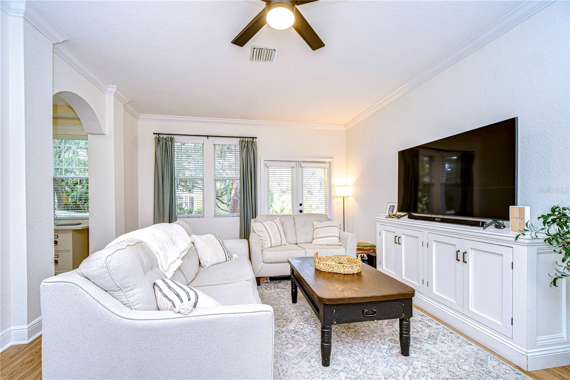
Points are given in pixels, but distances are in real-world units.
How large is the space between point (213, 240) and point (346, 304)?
1.88 m

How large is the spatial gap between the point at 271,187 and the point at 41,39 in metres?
3.89

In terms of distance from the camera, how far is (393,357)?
1972 mm

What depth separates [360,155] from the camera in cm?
510

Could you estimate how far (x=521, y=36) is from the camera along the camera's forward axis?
2219mm

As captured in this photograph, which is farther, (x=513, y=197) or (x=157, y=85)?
(x=157, y=85)

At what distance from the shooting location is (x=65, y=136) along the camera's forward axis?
174 inches

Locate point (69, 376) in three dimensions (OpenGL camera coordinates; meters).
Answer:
(-1.04, -0.90, -1.30)

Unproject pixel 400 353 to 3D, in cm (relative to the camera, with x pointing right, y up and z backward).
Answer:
(86, -122, -201)

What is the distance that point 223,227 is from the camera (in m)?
5.27

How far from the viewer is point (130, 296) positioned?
138 cm

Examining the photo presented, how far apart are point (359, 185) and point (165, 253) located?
392 cm

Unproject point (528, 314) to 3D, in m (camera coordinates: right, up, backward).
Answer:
(1.64, -0.84, -1.82)

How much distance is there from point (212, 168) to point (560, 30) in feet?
15.9

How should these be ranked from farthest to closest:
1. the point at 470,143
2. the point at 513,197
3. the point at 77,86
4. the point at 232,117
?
the point at 232,117 → the point at 77,86 → the point at 470,143 → the point at 513,197

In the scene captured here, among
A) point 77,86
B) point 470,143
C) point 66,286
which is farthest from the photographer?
point 77,86

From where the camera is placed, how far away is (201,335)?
130 centimetres

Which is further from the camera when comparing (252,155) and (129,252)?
(252,155)

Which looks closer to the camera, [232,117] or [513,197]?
[513,197]

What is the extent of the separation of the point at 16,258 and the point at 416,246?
3635mm

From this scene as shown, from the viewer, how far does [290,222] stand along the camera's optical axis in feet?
14.4

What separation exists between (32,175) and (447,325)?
3831 mm

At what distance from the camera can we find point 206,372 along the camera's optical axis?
4.31ft
